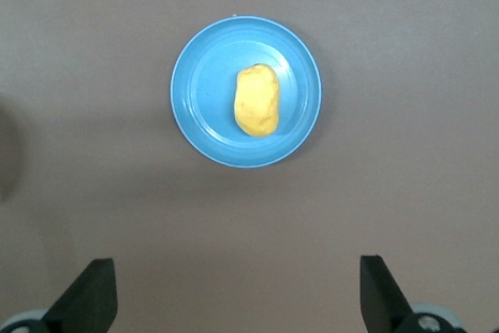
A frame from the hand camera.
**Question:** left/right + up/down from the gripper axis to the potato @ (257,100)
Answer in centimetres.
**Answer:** 0.4 centimetres to the right, 3.4 centimetres up

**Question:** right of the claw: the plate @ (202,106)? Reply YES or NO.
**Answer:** NO

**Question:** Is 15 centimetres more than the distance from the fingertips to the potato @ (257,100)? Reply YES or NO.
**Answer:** NO

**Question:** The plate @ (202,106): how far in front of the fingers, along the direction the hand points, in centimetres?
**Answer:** 40.4 centimetres

